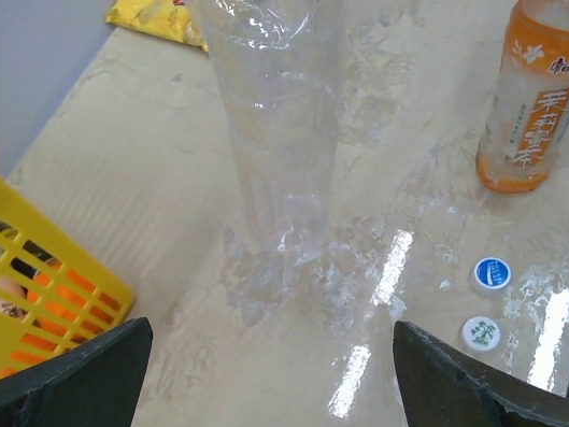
Should a rope on the yellow basket at (69,300) be pulled rightwards to centre it in the frame?
(1) no
(2) yes
2
With sorted(objs, key=lambda o: -o.x), would the bottle at (559,43) appear before or after a detection at the image's centre column?
(1) before
(2) after
1
